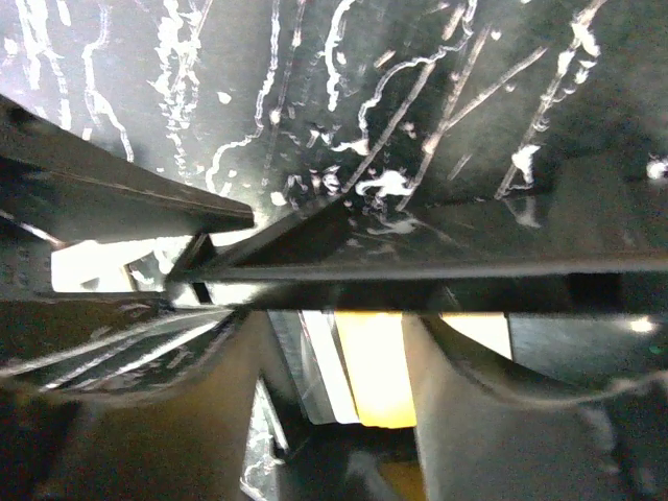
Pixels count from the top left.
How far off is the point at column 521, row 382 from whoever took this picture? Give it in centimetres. Approximately 7.2 centimetres.
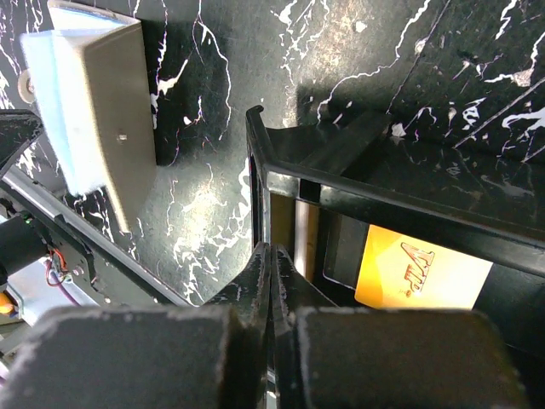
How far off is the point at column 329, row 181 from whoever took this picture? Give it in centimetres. Approximately 9.9 centimetres.
